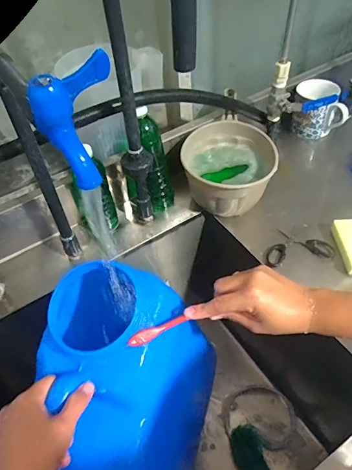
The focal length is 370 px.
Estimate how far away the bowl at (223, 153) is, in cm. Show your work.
Edges: (180, 161), (278, 161)
True span ≈ 18.9 cm
Span in the image = 278 − 180 = 98 px
Distance = focal length × true span ÷ span in the image = 370 × 18.9 ÷ 98 = 71.4 cm
